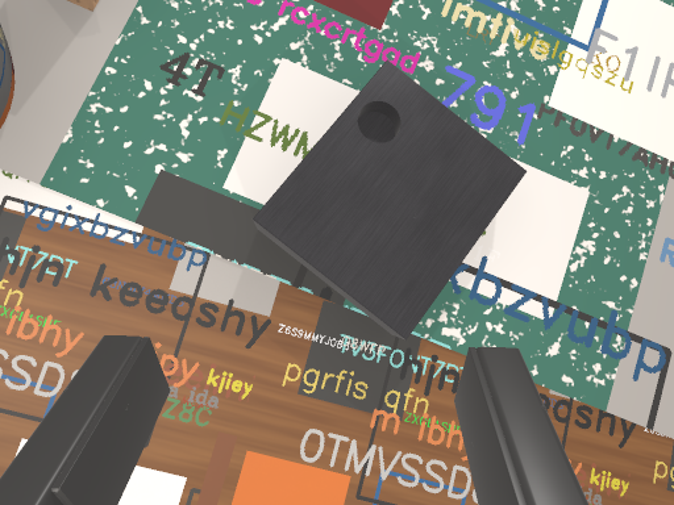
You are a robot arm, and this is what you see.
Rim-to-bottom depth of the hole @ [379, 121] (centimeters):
1.0
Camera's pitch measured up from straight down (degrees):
9
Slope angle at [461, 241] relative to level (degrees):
0
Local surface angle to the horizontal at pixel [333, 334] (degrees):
0
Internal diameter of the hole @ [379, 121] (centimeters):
1.9
